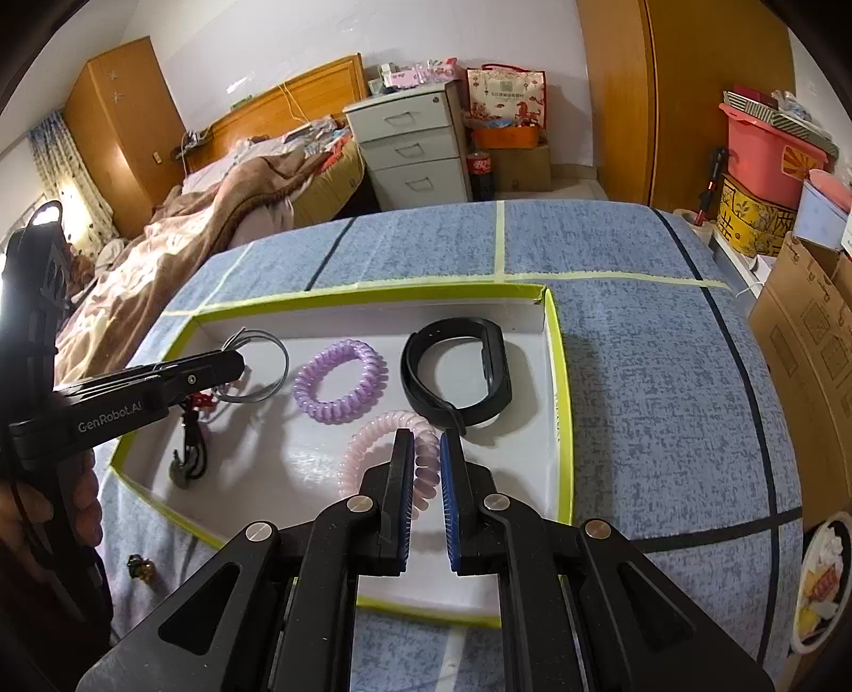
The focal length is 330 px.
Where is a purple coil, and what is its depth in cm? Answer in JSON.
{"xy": [347, 407], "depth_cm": 16.7}
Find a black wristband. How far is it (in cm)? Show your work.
Position in the image: (439, 412)
Edges: (402, 385), (508, 367)
Size in pixels = √((508 - 402)² + (385 - 367)²) = 108 px
Real size ≈ 5.0 cm
Depth = focal length · real size / size in pixels = 330 · 5.0 / 108 = 15.3 cm
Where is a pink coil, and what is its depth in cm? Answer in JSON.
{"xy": [427, 447], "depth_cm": 12.6}
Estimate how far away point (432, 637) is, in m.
0.095
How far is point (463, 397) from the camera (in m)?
0.162
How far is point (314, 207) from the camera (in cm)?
94.9
